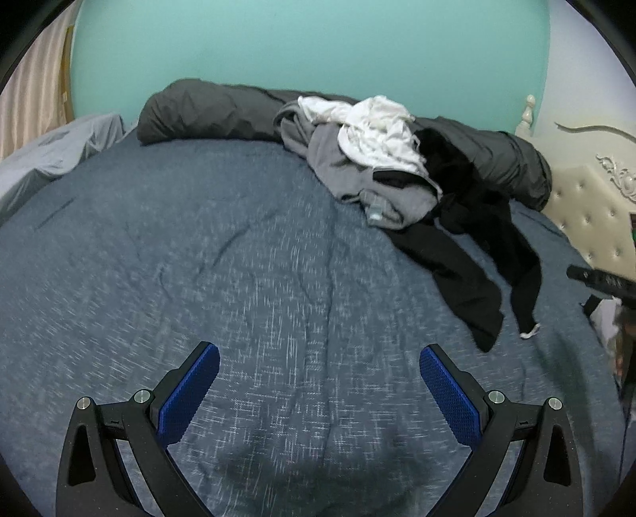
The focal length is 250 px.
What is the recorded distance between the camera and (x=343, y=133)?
581mm

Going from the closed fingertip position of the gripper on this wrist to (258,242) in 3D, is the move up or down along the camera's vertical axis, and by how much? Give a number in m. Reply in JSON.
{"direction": "up", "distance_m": 0.076}

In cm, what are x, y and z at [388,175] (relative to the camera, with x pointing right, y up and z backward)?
(14.4, 19.8, -47.0)

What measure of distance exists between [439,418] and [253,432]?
0.182 metres

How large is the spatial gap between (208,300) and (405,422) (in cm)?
24.7

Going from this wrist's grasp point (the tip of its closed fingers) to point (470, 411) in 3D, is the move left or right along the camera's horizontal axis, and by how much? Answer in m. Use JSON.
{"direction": "right", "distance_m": 0.050}

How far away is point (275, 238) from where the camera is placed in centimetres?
36.7

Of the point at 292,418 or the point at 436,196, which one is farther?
the point at 436,196

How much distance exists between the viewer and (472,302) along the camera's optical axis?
0.983 ft

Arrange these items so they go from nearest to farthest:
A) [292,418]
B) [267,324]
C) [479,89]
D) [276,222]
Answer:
[292,418] < [267,324] < [276,222] < [479,89]

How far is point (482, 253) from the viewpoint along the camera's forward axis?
1.459 ft

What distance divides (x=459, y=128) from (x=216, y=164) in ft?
3.126

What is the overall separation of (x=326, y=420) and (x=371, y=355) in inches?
3.36

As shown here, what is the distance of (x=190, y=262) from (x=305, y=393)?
22.2 centimetres

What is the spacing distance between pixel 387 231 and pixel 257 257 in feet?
0.771

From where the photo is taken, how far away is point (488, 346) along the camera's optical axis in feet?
0.854

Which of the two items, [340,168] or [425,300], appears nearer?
[425,300]

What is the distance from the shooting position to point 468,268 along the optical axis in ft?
1.171

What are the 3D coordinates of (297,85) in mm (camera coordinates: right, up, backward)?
(-98, 807, -841)

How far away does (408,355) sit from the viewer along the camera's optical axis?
0.249 meters

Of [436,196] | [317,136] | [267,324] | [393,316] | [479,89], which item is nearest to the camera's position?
[267,324]

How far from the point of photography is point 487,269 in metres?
0.403

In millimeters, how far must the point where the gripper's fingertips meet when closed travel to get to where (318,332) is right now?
128

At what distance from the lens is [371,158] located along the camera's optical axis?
0.517 metres

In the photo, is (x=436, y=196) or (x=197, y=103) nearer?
(x=436, y=196)

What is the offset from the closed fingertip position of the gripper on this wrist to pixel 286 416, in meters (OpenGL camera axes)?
(-0.029, -0.093, -0.057)

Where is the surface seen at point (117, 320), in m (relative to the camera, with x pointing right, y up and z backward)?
(-0.234, -0.057, -0.208)
